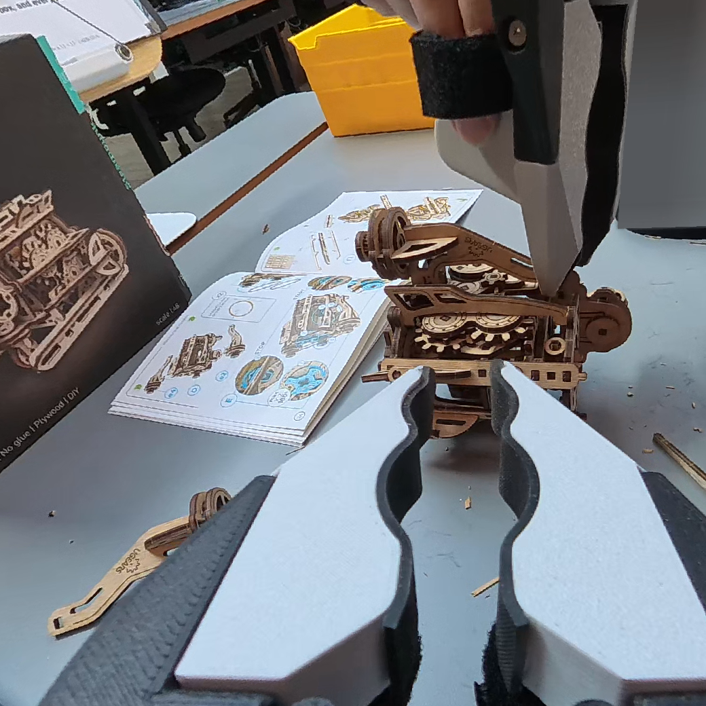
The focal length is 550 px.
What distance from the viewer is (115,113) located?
106.89 inches

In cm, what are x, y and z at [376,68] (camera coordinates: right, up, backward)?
(3.4, 29.6, -62.6)

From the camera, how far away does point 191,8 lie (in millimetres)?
2630

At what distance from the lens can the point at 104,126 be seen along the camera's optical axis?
2.857 meters

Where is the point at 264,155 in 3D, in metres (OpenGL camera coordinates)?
(-0.092, 0.227, -0.715)

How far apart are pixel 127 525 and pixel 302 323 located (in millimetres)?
148

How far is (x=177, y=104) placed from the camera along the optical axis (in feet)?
9.155

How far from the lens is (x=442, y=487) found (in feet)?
0.777

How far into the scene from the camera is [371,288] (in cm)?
36.6

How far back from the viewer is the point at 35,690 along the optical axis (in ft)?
0.731

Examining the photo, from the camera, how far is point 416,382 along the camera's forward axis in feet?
0.404

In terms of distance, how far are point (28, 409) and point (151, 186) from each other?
0.432 metres

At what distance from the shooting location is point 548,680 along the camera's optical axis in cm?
6.2

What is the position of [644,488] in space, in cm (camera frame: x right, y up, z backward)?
(4.8, -2.3, -8.1)
